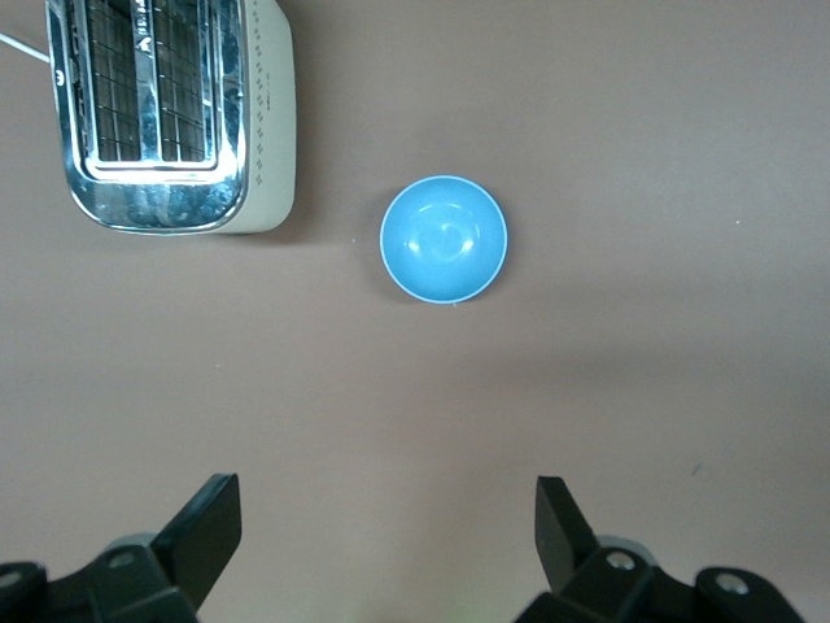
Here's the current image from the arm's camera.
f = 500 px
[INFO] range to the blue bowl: 560 mm.
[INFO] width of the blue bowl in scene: 135 mm.
